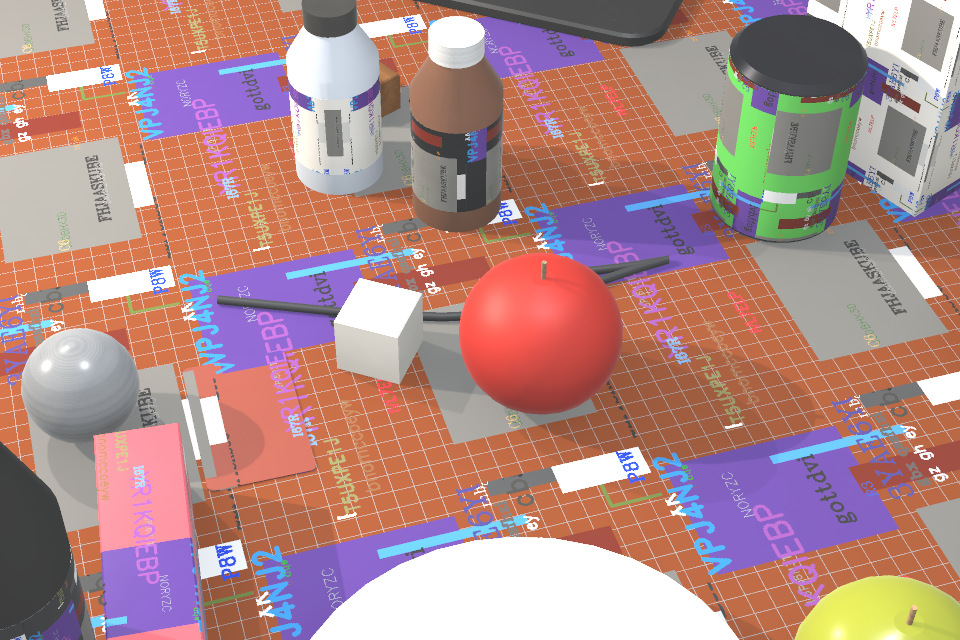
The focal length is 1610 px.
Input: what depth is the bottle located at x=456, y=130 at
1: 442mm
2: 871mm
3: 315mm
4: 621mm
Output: 2
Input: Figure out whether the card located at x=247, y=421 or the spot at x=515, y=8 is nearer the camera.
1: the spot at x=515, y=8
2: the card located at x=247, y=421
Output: 2
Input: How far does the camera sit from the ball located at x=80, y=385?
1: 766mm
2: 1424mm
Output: 1
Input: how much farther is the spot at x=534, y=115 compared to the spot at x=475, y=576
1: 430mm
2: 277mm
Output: 2
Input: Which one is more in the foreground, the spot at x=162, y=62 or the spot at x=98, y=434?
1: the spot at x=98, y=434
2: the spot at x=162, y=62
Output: 1
